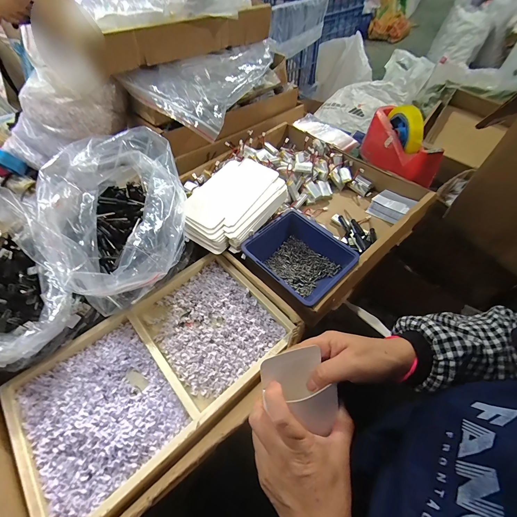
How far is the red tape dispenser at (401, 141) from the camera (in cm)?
53.1
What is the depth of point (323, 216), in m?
0.460
